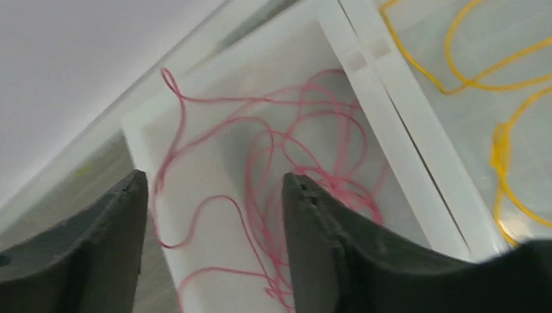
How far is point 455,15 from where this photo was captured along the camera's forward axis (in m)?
0.22

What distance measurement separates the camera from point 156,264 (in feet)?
0.97

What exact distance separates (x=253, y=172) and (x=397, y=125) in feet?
0.39

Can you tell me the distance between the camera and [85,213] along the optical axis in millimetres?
100

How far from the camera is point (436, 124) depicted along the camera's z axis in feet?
0.50

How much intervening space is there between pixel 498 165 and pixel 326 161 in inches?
3.27

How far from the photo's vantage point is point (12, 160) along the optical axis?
323 millimetres

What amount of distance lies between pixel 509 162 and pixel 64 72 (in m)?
0.26

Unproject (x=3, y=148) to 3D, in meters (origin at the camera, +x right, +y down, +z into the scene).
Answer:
(-0.207, -0.006, 0.301)

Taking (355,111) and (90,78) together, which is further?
(90,78)

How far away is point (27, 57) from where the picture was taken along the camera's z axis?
0.23 metres

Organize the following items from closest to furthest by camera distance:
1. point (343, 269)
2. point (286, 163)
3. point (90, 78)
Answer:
1. point (343, 269)
2. point (286, 163)
3. point (90, 78)

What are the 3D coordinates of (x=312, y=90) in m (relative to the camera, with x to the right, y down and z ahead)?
(0.020, -0.038, 0.241)

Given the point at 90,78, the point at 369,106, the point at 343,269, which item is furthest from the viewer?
the point at 90,78

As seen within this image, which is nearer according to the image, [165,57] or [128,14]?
[128,14]

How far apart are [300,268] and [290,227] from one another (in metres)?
0.02

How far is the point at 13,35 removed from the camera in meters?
0.21

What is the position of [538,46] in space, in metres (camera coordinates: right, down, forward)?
(0.121, -0.051, 0.208)

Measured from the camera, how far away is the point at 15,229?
0.36 m

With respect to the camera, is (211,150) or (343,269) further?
(211,150)

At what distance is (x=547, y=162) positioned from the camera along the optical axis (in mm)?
207

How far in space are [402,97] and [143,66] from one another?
214 millimetres

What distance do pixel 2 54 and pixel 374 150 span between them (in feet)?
0.70
